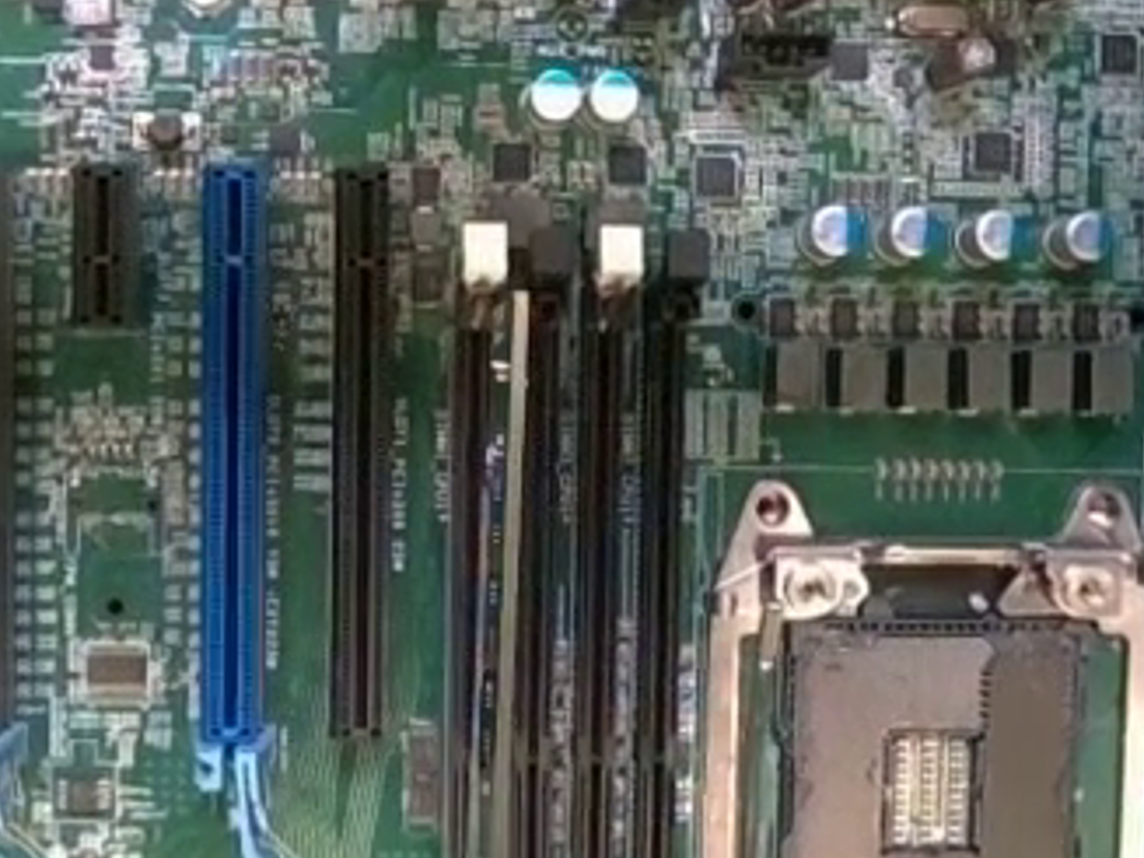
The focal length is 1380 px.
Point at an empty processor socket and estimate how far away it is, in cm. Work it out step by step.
Pixel: (935, 772)
Edge pixels: (783, 792), (1070, 798)
Apparent size = √((1070 - 783)² + (798 - 792)²) = 287 px
Real size ≈ 4.9 cm
Depth = focal length · real size / apparent size = 1380 · 4.9 / 287 = 23.6 cm
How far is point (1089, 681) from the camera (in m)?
0.23
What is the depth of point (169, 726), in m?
0.23
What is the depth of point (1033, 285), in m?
0.23
